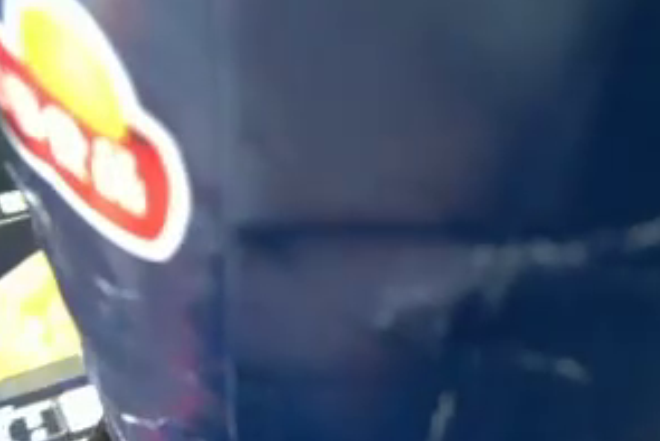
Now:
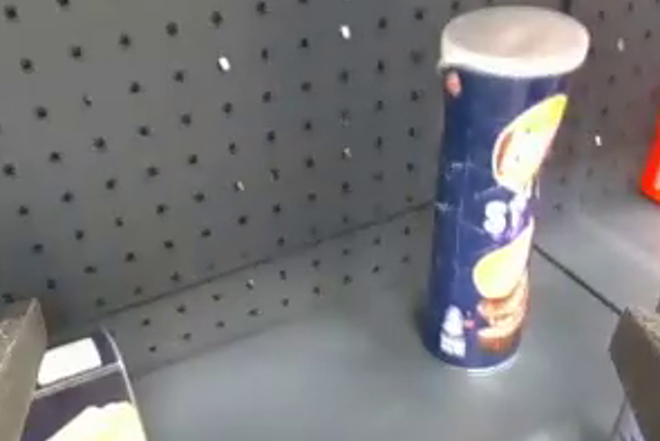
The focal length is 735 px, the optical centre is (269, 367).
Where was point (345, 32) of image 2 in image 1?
out of view
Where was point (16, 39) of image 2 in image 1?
out of view
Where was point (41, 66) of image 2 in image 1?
out of view
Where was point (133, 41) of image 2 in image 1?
out of view
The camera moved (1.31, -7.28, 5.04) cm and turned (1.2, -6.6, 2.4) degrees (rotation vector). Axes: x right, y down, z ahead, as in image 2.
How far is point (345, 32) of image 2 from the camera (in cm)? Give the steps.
In image 1: out of view, so can't triangulate
Estimated depth ≈ 40.5 cm
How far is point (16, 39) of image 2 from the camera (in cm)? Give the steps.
In image 1: out of view, so can't triangulate
Estimated depth ≈ 33.4 cm
